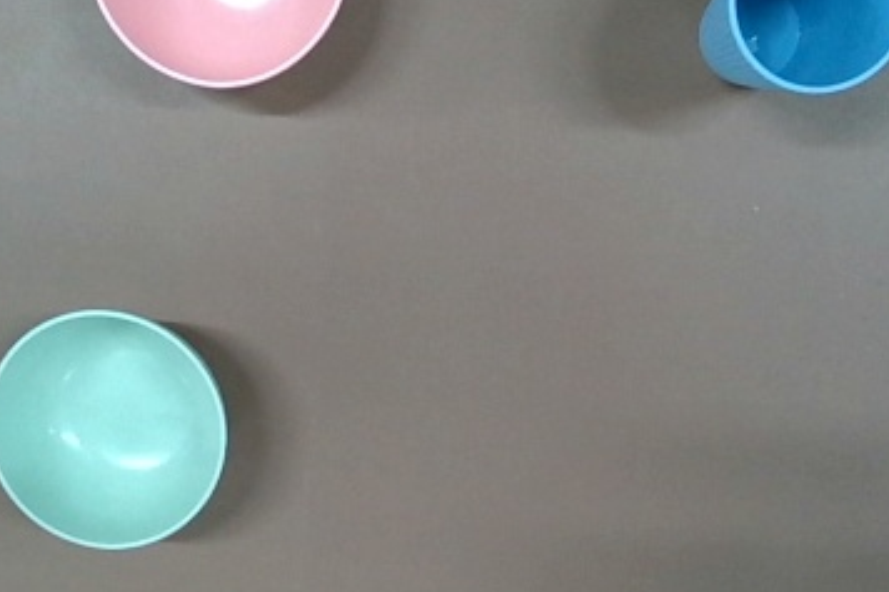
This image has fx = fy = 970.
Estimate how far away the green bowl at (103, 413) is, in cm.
56.2
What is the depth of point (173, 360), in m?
0.572
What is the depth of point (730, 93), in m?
0.539
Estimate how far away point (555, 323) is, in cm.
56.4
